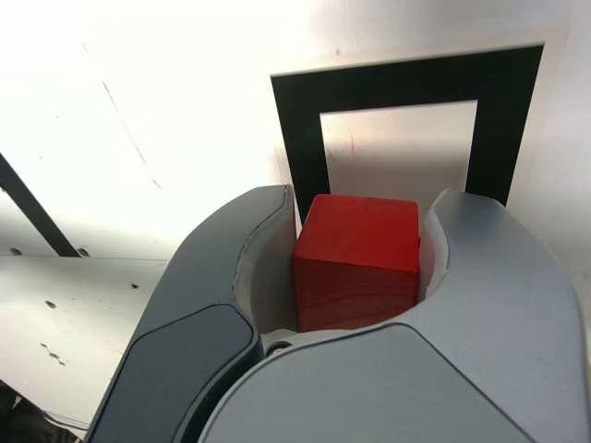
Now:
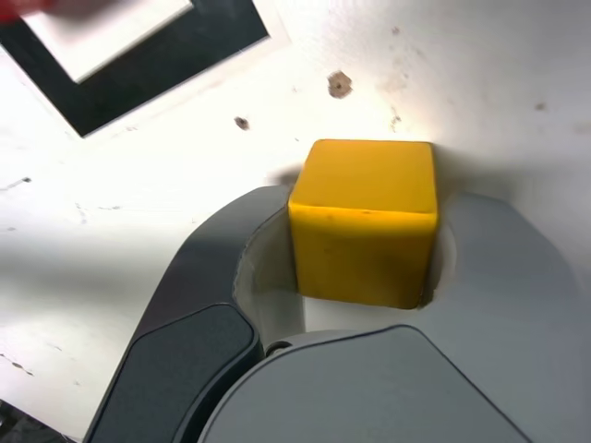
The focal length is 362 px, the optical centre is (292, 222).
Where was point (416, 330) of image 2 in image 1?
on the gripper
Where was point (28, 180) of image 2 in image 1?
hidden
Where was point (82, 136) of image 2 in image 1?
hidden
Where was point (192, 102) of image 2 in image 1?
hidden
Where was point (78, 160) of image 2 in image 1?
hidden
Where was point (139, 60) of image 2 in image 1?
hidden
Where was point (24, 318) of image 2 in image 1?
[108, 330]
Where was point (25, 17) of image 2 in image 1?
hidden
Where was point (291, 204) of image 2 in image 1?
moved
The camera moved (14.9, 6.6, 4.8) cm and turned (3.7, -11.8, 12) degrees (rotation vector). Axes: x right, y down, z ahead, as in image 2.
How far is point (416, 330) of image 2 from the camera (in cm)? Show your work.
In image 1: it moves with the camera, so can't triangulate
Estimated depth ≈ 6.1 cm
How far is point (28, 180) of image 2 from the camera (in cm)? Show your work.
In image 1: hidden, so can't triangulate
Estimated depth ≈ 18.2 cm
